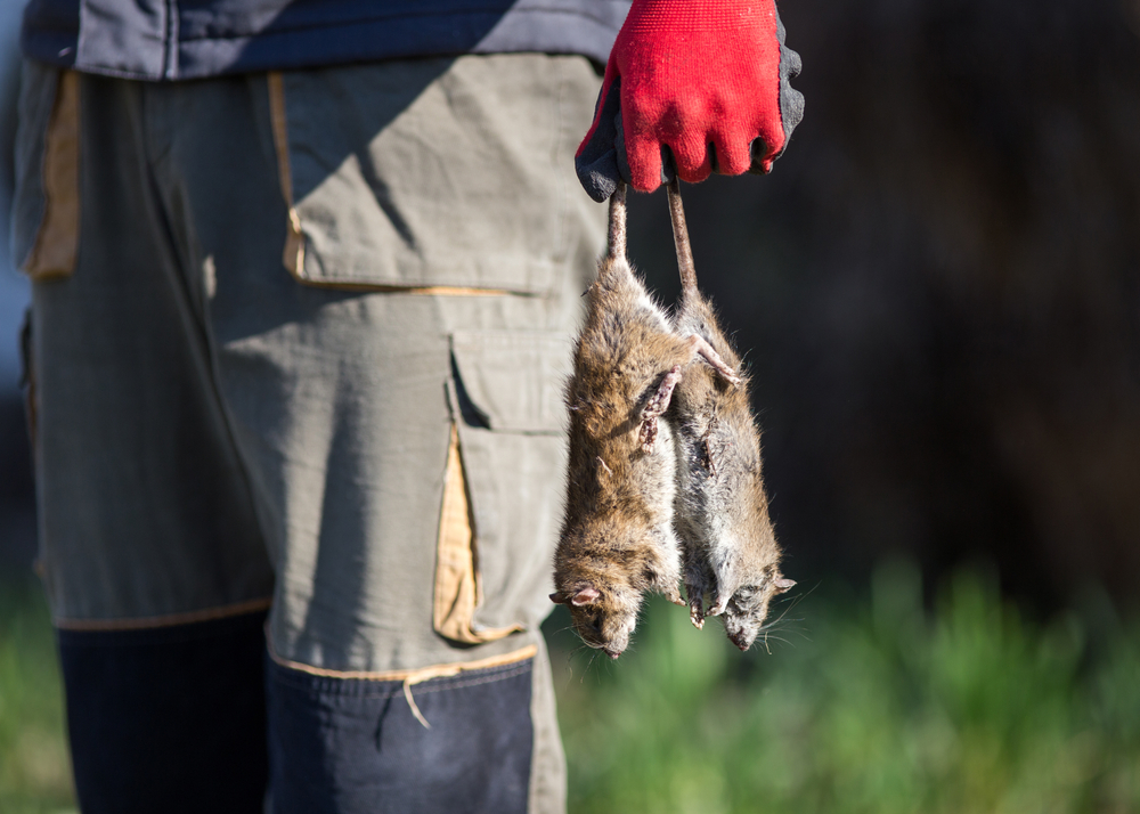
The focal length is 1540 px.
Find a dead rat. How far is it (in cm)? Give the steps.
Pixel: (619, 454)
Edge pixels: (609, 652), (623, 184)
Size in pixels = √((623 − 609)² + (652 − 184)²) = 468 px
Actual size ≈ 25.4 cm
Distance from the camera = focal length × actual size / size in pixels = 1540 × 25.4 / 468 = 83.6 cm
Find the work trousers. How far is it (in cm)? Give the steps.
Pixel: (303, 424)
Edge pixels: (303, 806), (309, 71)
Size in pixels = √((309 − 303)² + (806 − 71)²) = 735 px
Actual size ≈ 48.3 cm
Distance from the camera = focal length × actual size / size in pixels = 1540 × 48.3 / 735 = 101.2 cm
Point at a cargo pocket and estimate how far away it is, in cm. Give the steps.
Pixel: (425, 173)
Edge pixels: (279, 167), (564, 180)
Size in pixels = √((564 − 279)² + (180 − 167)²) = 285 px
Actual size ≈ 18.4 cm
Distance from the camera = focal length × actual size / size in pixels = 1540 × 18.4 / 285 = 99.4 cm
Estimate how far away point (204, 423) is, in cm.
110.8
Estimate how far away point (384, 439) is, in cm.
99.3
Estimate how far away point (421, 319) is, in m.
0.99
